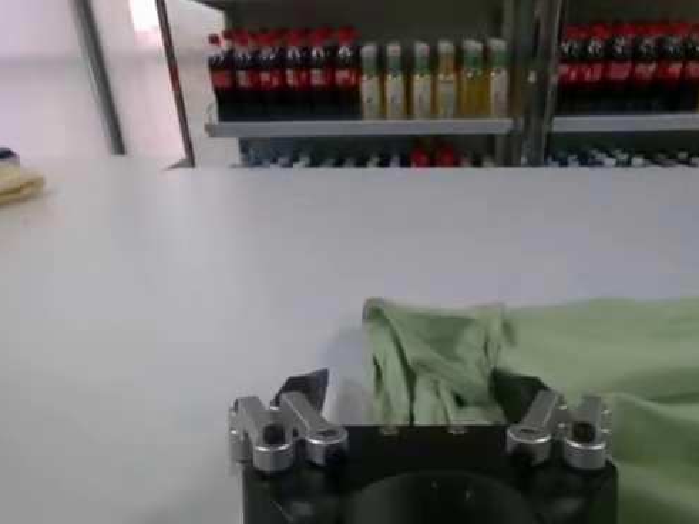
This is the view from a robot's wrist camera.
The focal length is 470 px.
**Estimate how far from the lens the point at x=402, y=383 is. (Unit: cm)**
25 cm

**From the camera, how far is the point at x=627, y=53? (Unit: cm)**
124 cm

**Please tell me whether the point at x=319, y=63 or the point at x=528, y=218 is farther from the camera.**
the point at x=319, y=63

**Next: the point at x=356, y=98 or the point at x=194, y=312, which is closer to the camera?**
the point at x=194, y=312

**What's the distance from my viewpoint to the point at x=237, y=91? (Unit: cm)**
141 cm

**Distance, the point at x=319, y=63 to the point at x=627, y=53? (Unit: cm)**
86 cm

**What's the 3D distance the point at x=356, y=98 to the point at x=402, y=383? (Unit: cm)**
126 cm

